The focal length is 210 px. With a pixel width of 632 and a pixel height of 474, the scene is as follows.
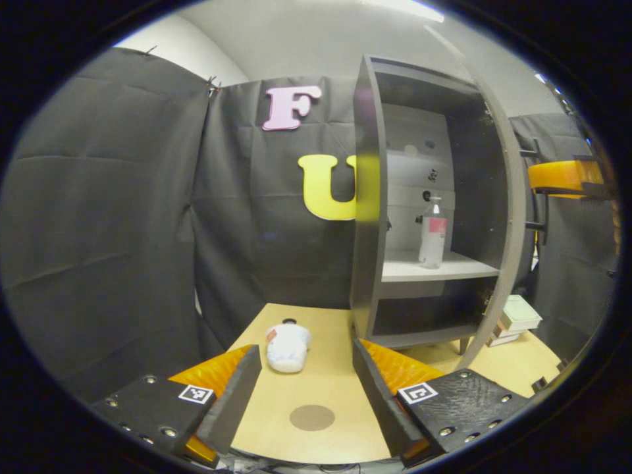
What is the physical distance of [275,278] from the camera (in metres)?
0.92

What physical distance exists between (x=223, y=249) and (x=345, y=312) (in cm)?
64.3

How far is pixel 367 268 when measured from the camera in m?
0.49

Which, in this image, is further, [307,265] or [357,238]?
[307,265]

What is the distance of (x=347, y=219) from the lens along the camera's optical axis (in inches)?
34.35

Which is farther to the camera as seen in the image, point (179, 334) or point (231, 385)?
point (179, 334)

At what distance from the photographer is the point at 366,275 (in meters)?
0.50

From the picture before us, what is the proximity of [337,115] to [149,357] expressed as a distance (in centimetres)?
150.0

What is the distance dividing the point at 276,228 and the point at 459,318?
812mm

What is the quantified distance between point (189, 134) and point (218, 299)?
92.5 cm

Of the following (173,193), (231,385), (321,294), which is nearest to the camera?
(231,385)

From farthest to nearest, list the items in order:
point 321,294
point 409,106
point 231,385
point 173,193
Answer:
point 321,294 → point 173,193 → point 409,106 → point 231,385

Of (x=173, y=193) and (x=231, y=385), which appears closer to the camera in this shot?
(x=231, y=385)

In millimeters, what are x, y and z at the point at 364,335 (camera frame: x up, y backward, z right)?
(-265, -442, 118)

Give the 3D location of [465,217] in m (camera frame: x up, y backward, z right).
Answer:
(0.080, -0.602, 0.526)

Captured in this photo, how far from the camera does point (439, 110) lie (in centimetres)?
58.4

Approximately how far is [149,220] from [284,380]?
77.7 cm

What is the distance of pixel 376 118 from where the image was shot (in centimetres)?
36.4

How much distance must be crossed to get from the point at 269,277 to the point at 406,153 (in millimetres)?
813

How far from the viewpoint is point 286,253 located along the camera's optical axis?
89.6 cm

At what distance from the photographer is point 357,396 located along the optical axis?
0.38m

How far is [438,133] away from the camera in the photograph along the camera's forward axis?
63.6cm

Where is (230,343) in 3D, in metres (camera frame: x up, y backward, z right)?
(-0.650, -0.927, -0.456)
